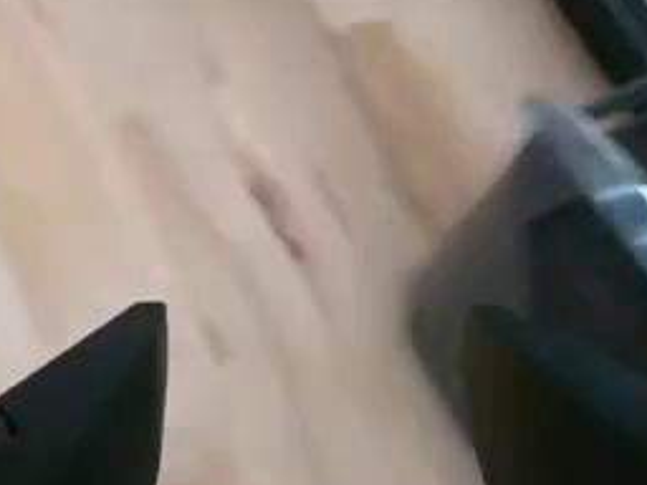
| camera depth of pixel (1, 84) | 246mm. |
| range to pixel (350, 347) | 250mm. |
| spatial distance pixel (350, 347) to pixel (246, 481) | 50mm. |
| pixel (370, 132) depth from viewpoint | 279mm. |
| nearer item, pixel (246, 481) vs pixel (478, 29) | Pixel (246, 481). |
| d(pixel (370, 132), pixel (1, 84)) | 121mm. |
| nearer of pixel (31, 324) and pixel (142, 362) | Pixel (142, 362). |
